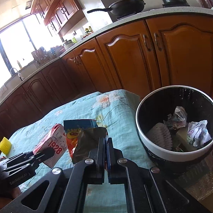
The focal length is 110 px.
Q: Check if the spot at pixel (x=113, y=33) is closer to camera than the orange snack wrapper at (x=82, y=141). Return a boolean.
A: False
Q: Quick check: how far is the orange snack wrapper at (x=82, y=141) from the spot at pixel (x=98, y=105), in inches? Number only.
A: 9.8
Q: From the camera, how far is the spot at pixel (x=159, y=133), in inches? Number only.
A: 8.7
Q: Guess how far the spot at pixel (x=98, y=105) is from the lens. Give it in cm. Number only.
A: 36.3
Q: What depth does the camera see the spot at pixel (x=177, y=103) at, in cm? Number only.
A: 25.9
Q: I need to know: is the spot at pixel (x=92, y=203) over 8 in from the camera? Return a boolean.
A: False
